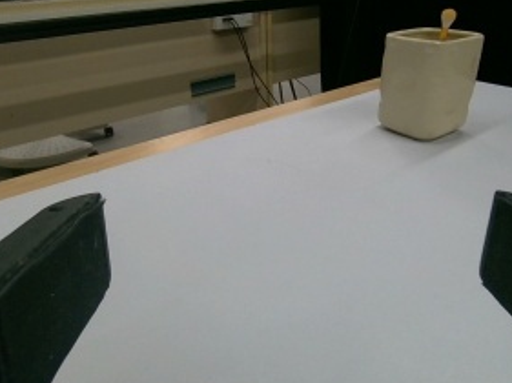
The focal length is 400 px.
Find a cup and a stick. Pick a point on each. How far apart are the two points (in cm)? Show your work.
Cup: at (427, 81), depth: about 40.6 cm
Stick: at (447, 22), depth: about 37.2 cm
Offset across the image: about 4.7 cm
Depth offset = 40.6 - 37.2 = 3.4 cm
Straight-line distance = sqrt(offset across the image^2 + depth offset^2) = sqrt(4.7^2 + 3.4^2) = 5.8 cm
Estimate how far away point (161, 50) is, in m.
1.450
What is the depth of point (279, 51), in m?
1.721
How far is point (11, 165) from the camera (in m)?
1.753
